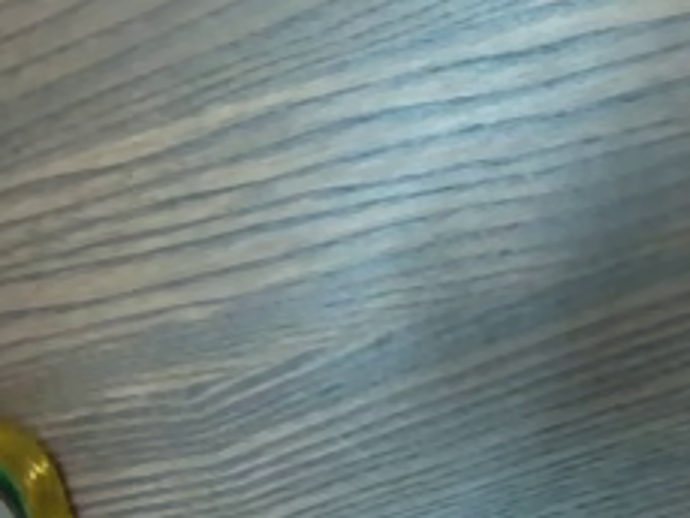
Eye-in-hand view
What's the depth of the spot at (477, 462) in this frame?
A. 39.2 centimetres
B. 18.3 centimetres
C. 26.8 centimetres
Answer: C
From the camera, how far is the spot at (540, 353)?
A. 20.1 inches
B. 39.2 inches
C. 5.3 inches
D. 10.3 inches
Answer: D
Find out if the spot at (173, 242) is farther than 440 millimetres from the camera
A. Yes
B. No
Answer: B
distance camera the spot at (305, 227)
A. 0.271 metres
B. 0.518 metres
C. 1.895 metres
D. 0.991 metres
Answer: A
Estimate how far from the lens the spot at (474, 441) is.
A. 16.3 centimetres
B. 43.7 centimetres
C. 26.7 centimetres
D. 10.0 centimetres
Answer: C
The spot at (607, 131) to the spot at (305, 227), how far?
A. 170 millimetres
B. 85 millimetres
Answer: B
